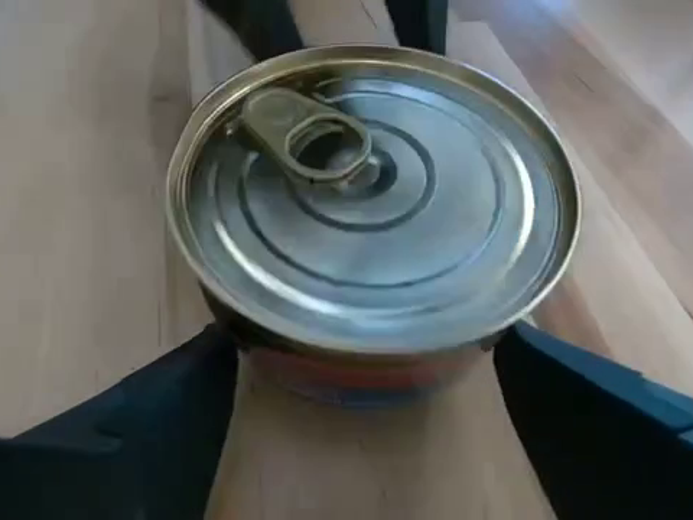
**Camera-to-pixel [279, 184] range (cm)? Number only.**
9.9

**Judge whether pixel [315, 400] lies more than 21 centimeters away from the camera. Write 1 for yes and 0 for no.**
0

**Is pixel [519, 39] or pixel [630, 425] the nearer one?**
pixel [630, 425]

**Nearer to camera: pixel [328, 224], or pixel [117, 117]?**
pixel [328, 224]

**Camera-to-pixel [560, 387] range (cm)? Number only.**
8.2

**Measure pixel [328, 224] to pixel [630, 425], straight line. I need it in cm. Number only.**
5.9

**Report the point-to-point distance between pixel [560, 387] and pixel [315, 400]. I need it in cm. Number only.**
5.8

